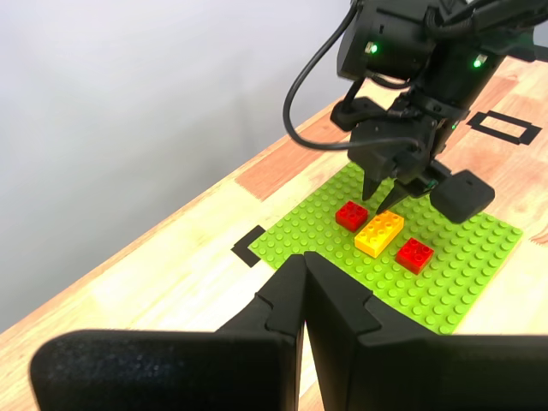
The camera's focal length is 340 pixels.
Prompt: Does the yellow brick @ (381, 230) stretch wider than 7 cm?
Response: No

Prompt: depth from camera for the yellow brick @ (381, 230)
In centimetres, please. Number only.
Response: 43.1

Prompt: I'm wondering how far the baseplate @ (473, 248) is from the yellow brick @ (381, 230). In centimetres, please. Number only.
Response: 11.6

